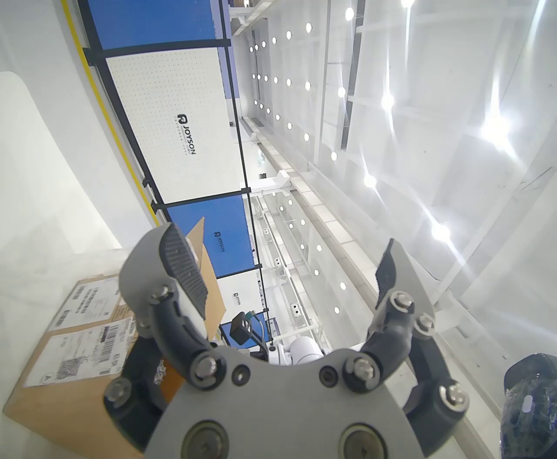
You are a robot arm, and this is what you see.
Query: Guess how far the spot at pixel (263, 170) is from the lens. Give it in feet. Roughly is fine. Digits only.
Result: 30
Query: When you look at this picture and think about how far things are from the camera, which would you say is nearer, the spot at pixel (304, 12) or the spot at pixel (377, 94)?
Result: spot at pixel (377, 94)
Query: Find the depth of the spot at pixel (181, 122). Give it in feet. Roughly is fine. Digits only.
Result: 7
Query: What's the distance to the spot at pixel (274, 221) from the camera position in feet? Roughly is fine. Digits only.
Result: 30
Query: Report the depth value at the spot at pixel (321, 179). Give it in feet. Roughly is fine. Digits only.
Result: 26
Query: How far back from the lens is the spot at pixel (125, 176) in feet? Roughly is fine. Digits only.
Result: 6
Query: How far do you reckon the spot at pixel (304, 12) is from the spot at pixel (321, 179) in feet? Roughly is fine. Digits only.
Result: 18
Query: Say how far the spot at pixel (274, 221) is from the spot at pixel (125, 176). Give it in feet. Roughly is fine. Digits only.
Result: 24
